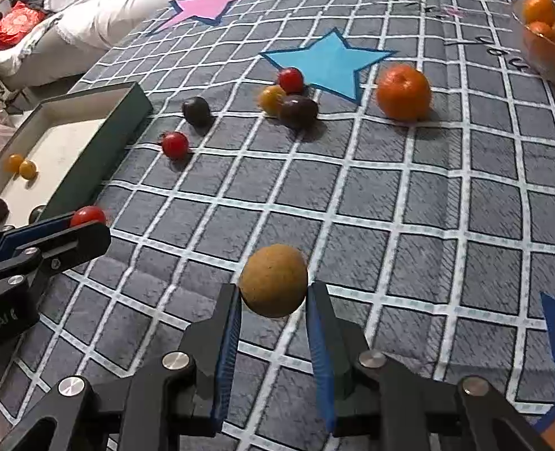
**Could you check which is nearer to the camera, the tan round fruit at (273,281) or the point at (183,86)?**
The tan round fruit at (273,281).

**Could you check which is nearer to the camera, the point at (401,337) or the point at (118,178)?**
The point at (401,337).

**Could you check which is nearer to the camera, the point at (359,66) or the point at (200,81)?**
The point at (359,66).

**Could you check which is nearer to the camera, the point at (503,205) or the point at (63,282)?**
The point at (503,205).

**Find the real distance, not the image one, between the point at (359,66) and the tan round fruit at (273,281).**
23.6 centimeters.

